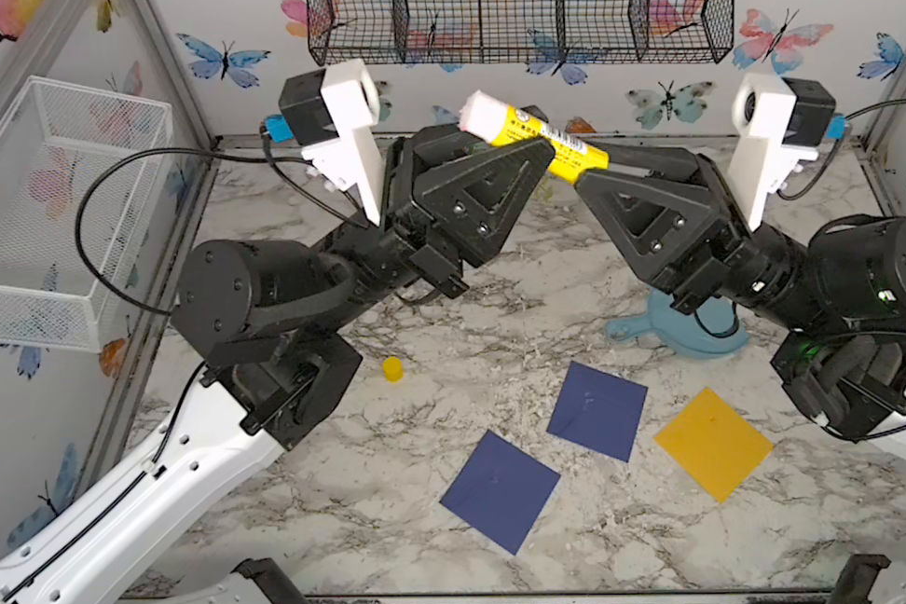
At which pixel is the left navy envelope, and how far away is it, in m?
(501, 488), 0.868 m
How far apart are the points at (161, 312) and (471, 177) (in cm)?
19.2
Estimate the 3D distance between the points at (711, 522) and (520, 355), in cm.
31.5
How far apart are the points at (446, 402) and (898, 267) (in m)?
0.659
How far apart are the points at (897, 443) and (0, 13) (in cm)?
97.6
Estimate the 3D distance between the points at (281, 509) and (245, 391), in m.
0.474
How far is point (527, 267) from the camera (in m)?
1.072
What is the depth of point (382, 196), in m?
0.421
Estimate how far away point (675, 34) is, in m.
1.126
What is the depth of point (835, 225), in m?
0.457
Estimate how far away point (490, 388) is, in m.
0.946
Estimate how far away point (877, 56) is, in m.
1.137
